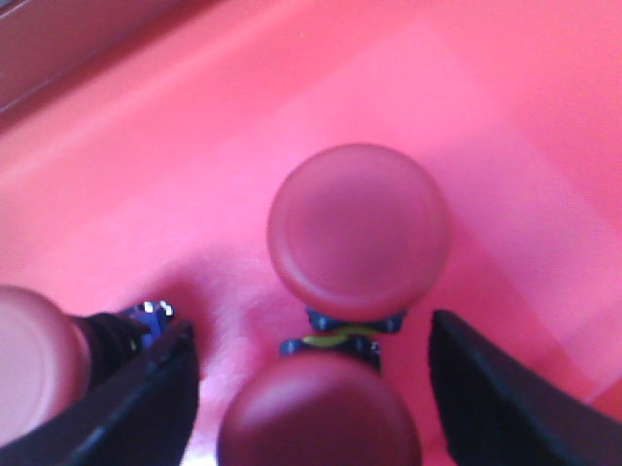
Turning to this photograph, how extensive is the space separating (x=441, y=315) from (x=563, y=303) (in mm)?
77

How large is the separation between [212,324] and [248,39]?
0.385 feet

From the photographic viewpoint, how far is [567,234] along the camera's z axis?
0.554 feet

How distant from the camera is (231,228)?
18.1 centimetres

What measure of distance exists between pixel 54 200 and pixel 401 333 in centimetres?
14.2

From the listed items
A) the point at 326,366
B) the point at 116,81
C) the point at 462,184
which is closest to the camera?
the point at 326,366

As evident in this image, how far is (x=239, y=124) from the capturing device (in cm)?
19.2

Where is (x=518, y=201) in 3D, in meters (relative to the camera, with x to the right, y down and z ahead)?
(0.076, -0.007, 0.174)

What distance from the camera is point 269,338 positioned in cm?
16.9

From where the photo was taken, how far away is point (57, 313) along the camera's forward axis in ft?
0.338

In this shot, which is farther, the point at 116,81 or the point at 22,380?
the point at 116,81

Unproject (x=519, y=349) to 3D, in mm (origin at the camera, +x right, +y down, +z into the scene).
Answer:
(70, 43, 160)

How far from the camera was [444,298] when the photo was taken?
0.167m

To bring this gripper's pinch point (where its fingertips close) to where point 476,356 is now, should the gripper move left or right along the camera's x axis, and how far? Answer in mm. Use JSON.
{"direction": "right", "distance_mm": 28}

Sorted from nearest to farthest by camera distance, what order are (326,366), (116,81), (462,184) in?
(326,366) < (462,184) < (116,81)

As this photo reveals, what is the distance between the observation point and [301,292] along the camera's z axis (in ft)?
0.319

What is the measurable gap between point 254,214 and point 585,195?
0.393 ft

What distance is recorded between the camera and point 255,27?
202mm

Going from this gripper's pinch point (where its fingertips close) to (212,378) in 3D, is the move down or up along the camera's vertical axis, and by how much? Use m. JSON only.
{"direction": "down", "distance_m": 0.022}

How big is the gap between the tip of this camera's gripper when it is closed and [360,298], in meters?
0.029

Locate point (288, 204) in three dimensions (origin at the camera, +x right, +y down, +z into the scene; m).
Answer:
(-0.004, -0.004, 0.101)

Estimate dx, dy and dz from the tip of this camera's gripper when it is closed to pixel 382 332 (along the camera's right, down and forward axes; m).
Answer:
(0.018, 0.000, 0.020)

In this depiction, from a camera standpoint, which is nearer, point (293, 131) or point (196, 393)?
point (196, 393)

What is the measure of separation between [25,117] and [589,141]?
0.221 m

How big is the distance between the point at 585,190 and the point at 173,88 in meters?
0.163

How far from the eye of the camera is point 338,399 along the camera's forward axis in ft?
0.292
